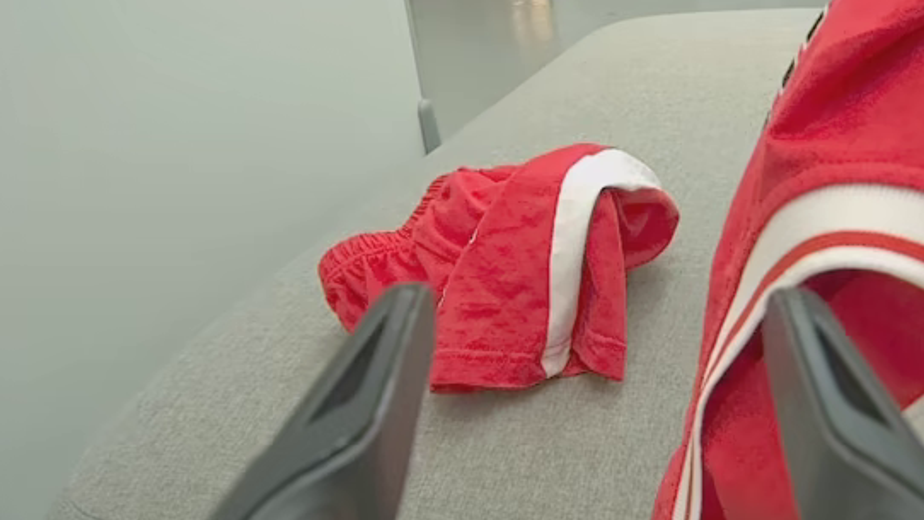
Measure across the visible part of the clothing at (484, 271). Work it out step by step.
Physical size: about 18.0 cm
Edge pixels: (323, 285), (655, 257)
Size in pixels = sqrt((655 - 323)^2 + (285 - 257)^2) = 333 px
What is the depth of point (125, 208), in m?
0.798
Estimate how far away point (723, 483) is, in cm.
20.2
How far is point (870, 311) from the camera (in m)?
0.180
